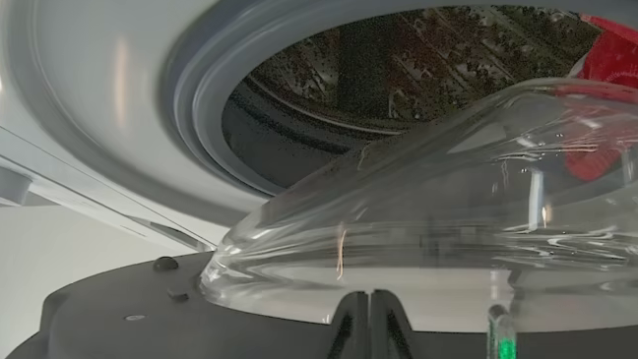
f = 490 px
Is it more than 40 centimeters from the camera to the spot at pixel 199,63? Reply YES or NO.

NO.

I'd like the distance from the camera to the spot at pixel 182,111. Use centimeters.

Approx. 21.5 centimeters.

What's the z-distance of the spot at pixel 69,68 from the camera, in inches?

Approx. 7.0 inches.

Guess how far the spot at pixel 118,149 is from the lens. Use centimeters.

Approx. 25.3 centimeters.

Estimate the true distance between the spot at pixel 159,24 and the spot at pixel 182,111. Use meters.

Approx. 0.063 meters.

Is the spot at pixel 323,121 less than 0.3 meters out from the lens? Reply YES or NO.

NO.

